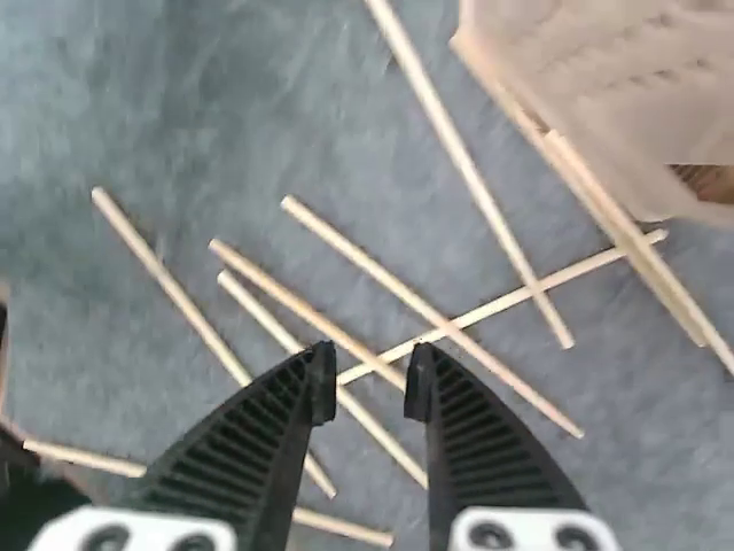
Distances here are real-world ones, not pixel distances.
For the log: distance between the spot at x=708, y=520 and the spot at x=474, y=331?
About 0.181 meters.

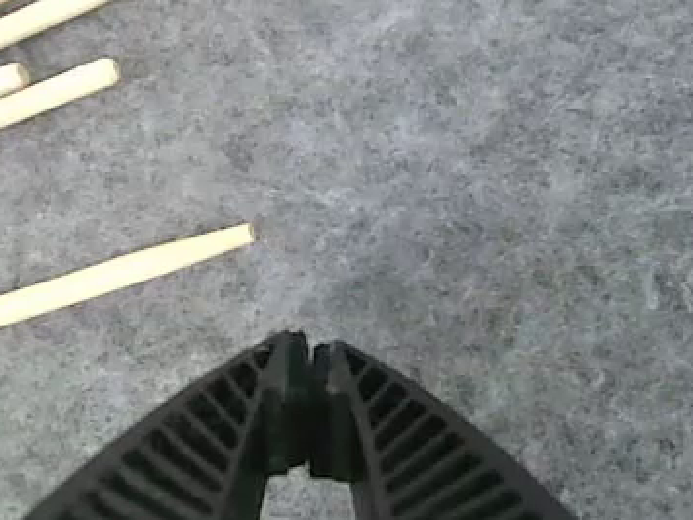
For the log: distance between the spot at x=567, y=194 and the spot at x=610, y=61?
About 0.028 meters.

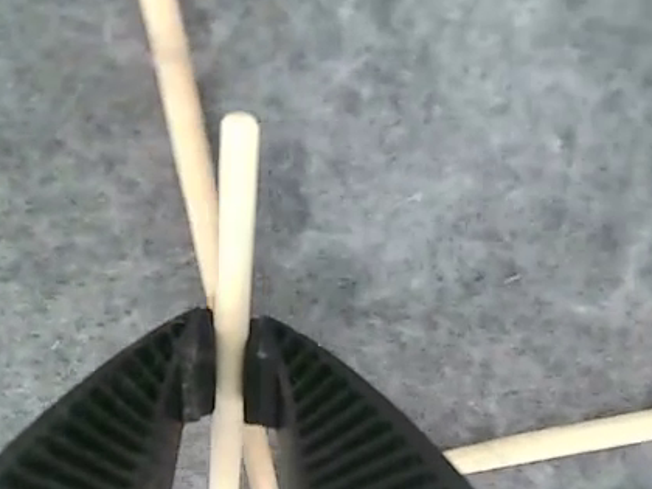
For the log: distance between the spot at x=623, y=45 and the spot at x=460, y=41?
About 0.027 meters.

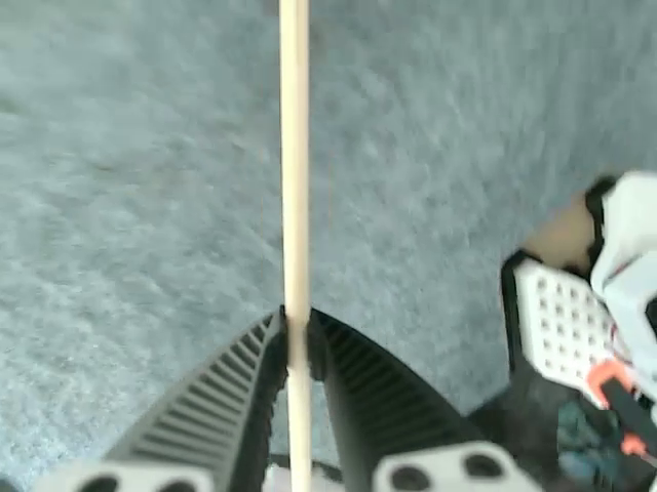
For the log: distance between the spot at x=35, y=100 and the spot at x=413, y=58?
About 0.168 meters.

